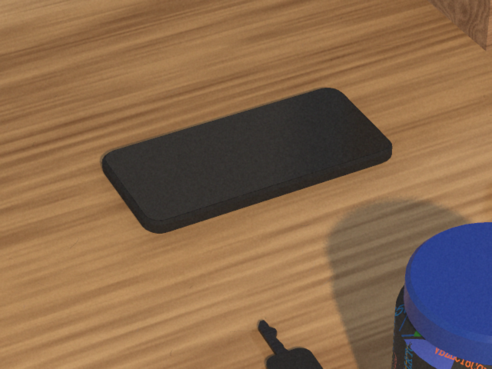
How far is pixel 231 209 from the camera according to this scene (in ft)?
2.653

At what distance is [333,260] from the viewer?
78.0 cm

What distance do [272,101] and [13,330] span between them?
0.221 meters

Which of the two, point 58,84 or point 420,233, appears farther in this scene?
point 58,84

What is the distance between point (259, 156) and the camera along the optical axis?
835mm

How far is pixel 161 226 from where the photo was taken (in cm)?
79.4

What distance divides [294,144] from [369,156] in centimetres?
4.0

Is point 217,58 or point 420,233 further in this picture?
point 217,58

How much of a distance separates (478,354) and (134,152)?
11.41 inches

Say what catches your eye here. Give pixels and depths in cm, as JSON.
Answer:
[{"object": "phone", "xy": [244, 159], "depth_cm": 83.3}]

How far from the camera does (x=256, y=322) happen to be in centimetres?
74.6

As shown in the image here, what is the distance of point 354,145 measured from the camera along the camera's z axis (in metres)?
0.841

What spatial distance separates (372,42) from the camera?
3.071ft

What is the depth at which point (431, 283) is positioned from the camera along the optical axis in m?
0.621

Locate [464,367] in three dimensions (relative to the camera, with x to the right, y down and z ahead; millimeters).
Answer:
(83, 69, 608)

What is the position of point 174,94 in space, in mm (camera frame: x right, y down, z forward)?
(-40, -50, 896)

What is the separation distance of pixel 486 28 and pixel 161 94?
190 mm
